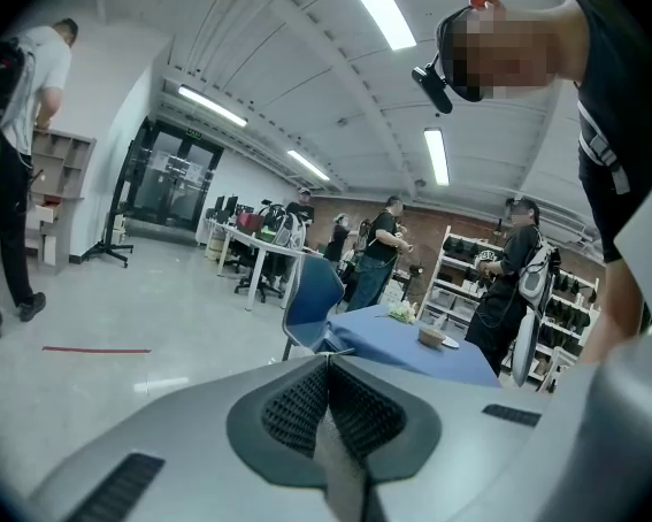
- Next: the point at (444,260) or the point at (326,115), which is closer to the camera? Reply in plain English.
- The nearer to the camera, of the point at (444,260) and the point at (326,115), is the point at (326,115).
- Next: the point at (444,168) or the point at (435,177), which is closer to the camera? Reply in plain English.
- The nearer to the camera, of the point at (444,168) and the point at (435,177), is the point at (444,168).
- Next: the point at (255,123) or the point at (265,306), which is closer to the camera? Reply in plain English.
- The nearer to the camera, of the point at (255,123) and the point at (265,306), is the point at (265,306).
- More than 2 m between the camera and the point at (204,140)?
- yes
- Taking depth into account, what's the distance between the point at (444,168) and the point at (265,306)? Reply in plain English.
- Straight-line distance, the point at (444,168) to the point at (265,306): 3.16 m.
